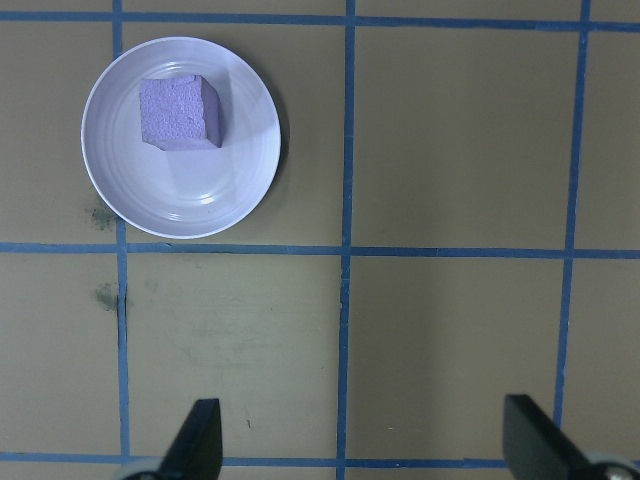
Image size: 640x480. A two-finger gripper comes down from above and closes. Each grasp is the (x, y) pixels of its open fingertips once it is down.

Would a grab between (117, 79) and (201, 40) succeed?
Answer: No

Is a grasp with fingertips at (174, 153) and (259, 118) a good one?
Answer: No

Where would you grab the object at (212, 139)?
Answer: [[139, 122], [224, 108]]

